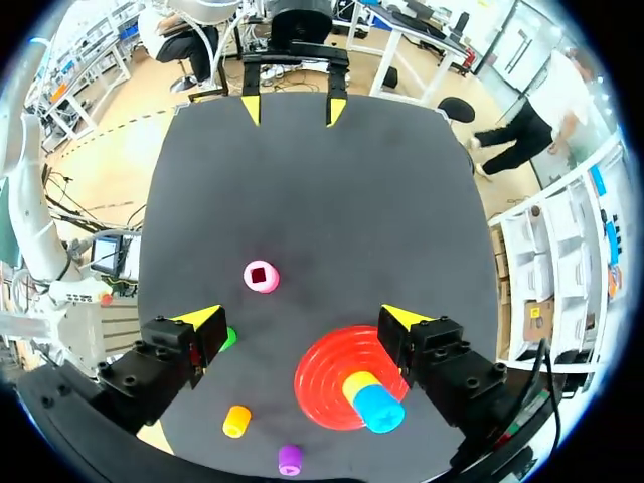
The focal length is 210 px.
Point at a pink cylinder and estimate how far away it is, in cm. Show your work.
Position in the image: (260, 274)
Edges: (256, 291), (266, 261)
Span in pixels = √((266 - 256)² + (291 - 261)²) = 32 px
Real span ≈ 3.6 cm
Distance from the camera = focal length × real span / span in pixels = 210 × 3.6 / 32 = 23.6 cm
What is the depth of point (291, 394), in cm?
23.8
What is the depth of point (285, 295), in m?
0.279
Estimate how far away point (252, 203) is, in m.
0.312
